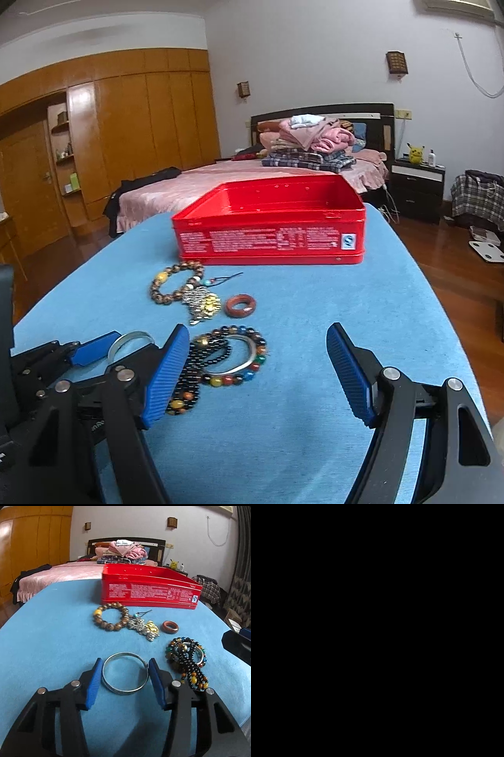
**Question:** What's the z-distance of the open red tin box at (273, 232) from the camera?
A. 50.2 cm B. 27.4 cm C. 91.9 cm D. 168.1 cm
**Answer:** B

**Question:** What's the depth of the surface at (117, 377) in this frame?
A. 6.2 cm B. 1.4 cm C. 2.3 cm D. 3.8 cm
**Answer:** A

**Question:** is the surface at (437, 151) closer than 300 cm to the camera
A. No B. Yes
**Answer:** B

